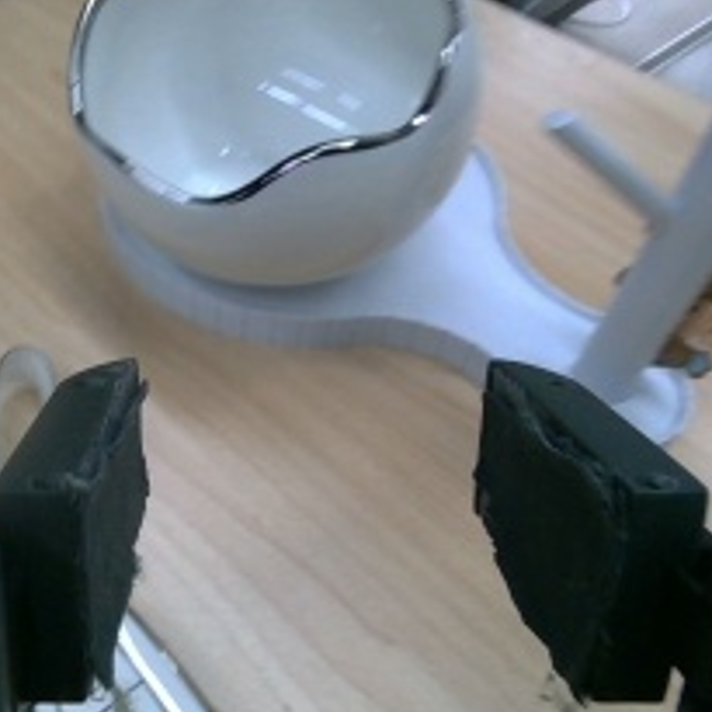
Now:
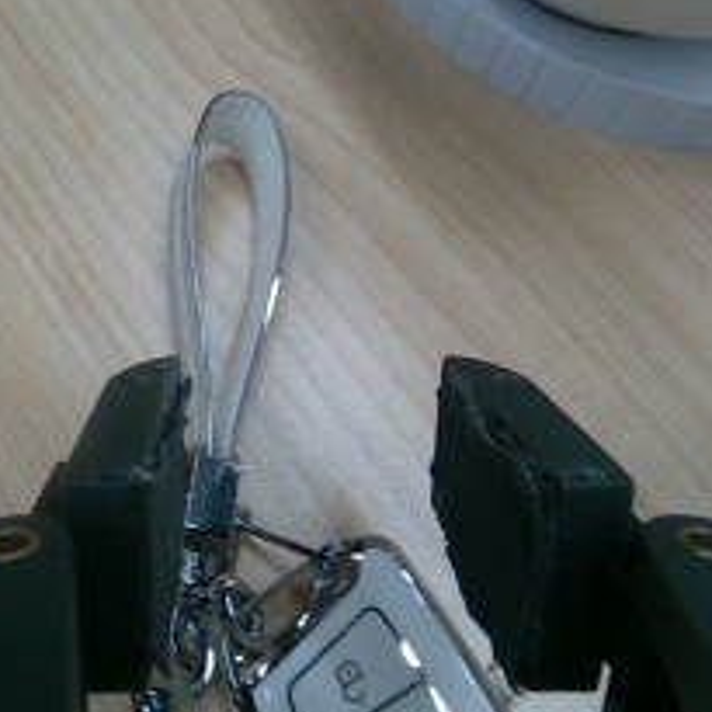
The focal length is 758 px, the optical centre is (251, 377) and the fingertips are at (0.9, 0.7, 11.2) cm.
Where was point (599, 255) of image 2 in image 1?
[271, 417]
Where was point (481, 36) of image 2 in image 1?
[182, 297]
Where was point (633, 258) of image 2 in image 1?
[293, 416]
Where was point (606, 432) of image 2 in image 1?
[278, 526]
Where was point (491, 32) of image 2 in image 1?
[187, 295]
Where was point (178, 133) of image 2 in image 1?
out of view
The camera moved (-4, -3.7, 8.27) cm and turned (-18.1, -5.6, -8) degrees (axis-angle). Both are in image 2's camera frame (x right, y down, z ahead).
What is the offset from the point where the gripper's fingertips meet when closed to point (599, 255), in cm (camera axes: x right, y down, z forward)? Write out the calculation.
In image 1: (271, 417)
Lens distortion: small
Without the rotation = (271, 417) rotated by (18.1, 5.6, 8) degrees = (359, 181)
Parallax in x = 359 - 599 = -240 px
Pixels from centre = 359 - 251 = 108 px
Depth = (focal length * move right - pixels from centre * move ahead) / parallax = (758 * (-4) - 108 * 8.27) / (-240) = (-3032 - 893.16) / (-240) = -3925.16 / (-240) = 16.4 cm
Right of the camera = (x - centre x) * depth / focal length = (599 - 251) * 16.4 / 758 = 7.5 cm
Down from the camera = (y - centre y) * depth / focal length = (255 - 377) * 16.4 / 758 = -2.6 cm
From the fingertips = (right, down, depth) - fingertips = (7.5, -2.6, 16.4) - (0.9, 0.7, 11.2) = (6.6, -3.3, 5.2) cm
Would closing now pinch that exact spot? no
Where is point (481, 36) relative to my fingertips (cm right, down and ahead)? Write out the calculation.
In image 1: (182, 297)
Lens distortion: small
Without the rotation = (182, 297) rotated by (18.1, 5.6, 8) degrees = (284, 34)
Parallax in x = 284 - 481 = -197 px
Pixels from centre = 284 - 251 = 33 px
Depth = (focal length * move right - pixels from centre * move ahead) / parallax = (758 * (-4) - 33 * 8.27) / (-197) = (-3032 - 272.91) / (-197) = -3304.91 / (-197) = 16.8 cm
Right of the camera = (x - centre x) * depth / focal length = (481 - 251) * 16.8 / 758 = 5.1 cm
Down from the camera = (y - centre y) * depth / focal length = (36 - 377) * 16.8 / 758 = -7.6 cm
From the fingertips = (right, down, depth) - fingertips = (5.1, -7.6, 16.8) - (0.9, 0.7, 11.2) = (4.2, -8.3, 5.6) cm
Would closing now pinch that exact spot? no
